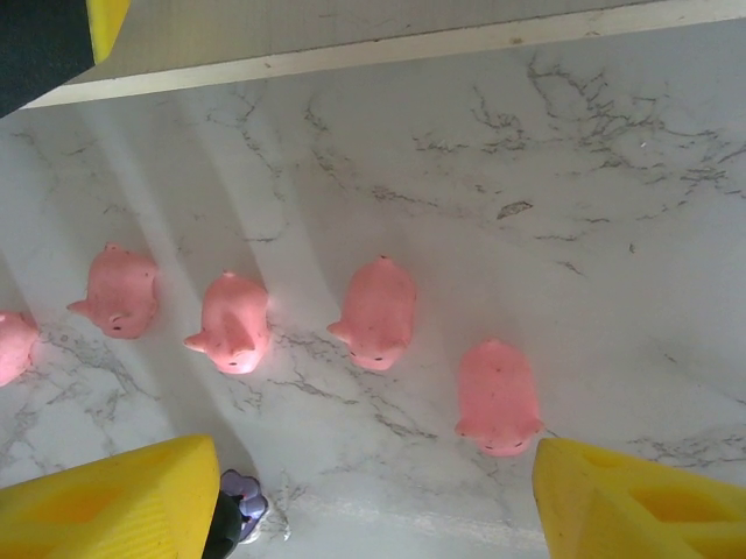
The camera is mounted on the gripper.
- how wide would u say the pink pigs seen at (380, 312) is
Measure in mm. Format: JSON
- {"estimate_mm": 31}
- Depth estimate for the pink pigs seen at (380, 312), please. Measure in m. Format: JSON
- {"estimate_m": 0.186}
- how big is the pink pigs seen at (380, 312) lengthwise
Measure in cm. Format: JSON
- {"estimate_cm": 4.4}
